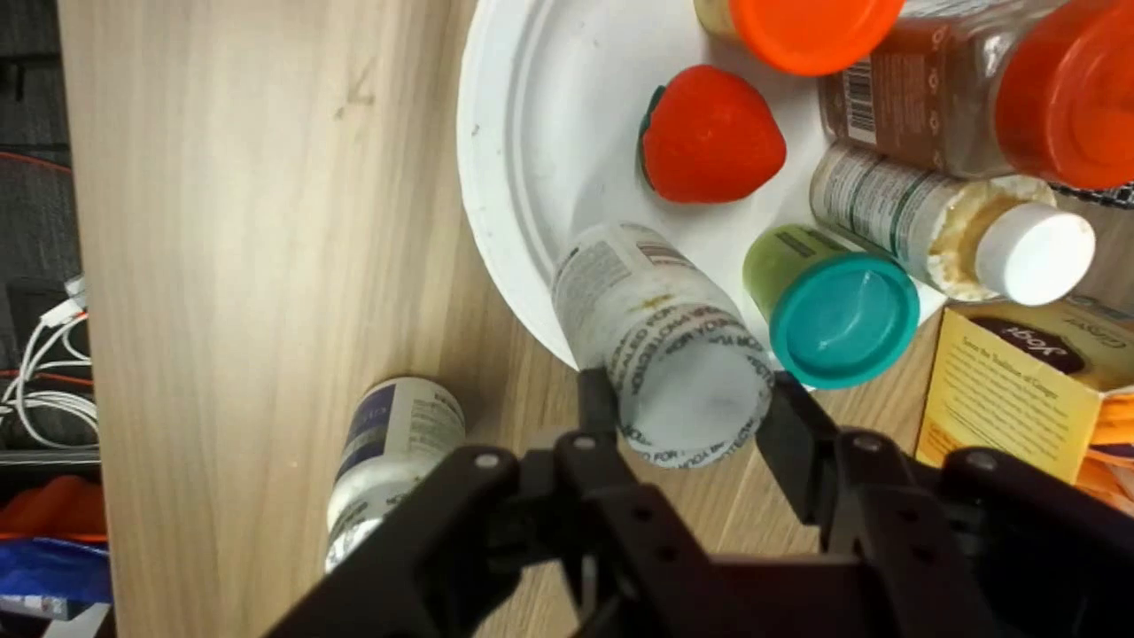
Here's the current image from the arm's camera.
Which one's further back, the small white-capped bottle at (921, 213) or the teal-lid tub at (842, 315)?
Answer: the teal-lid tub
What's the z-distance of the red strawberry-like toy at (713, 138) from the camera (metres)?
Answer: approx. 0.200 m
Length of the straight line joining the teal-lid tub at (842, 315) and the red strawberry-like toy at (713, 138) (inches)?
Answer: approx. 3.2 in
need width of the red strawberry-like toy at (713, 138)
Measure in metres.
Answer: approx. 0.043 m
